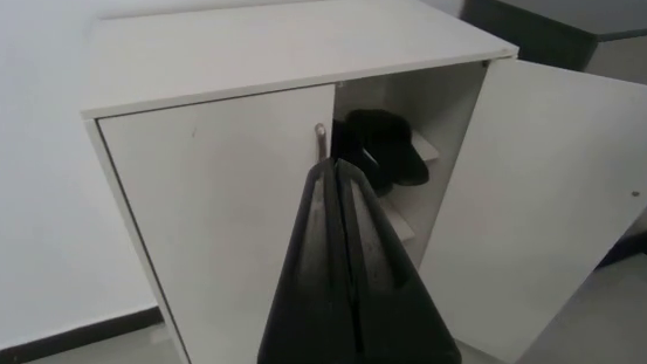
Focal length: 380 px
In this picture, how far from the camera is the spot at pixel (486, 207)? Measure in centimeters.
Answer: Depth: 71.3 centimeters.
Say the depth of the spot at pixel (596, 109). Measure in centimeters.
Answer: Close to 54.6 centimeters.
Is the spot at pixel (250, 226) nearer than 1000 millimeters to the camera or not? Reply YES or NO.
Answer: YES.
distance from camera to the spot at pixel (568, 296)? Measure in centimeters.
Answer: About 75.0 centimeters from the camera.
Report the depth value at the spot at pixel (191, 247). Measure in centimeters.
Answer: The camera is 53.1 centimeters from the spot at pixel (191, 247).
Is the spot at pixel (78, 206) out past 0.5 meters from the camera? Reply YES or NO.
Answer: YES.
